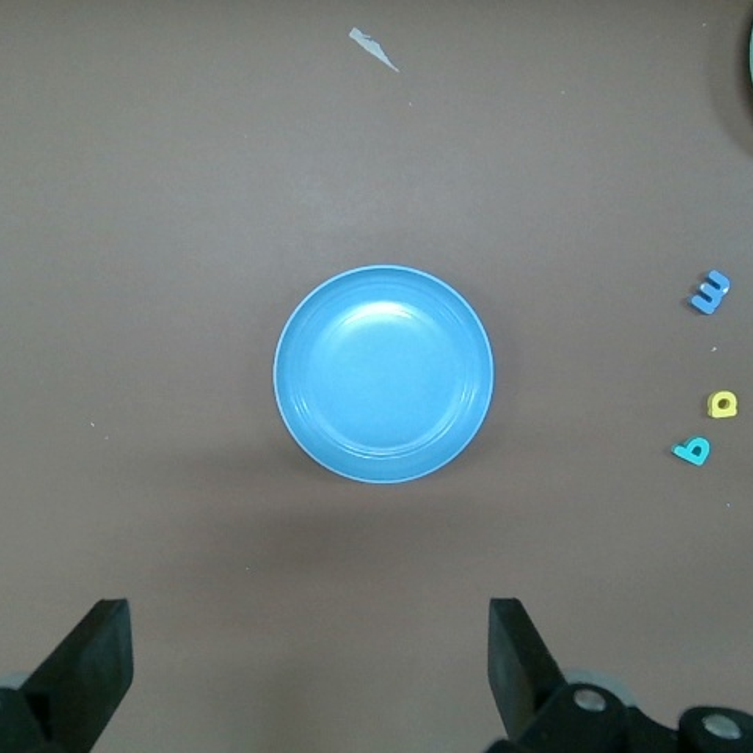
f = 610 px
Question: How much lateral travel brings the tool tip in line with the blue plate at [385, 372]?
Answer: right: 0.042 m

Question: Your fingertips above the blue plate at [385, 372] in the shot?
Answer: no

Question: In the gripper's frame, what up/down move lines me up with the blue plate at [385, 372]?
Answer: up: 0.037 m

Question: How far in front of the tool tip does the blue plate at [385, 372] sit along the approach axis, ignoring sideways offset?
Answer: 0.406 m

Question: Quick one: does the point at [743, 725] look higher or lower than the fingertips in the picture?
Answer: lower

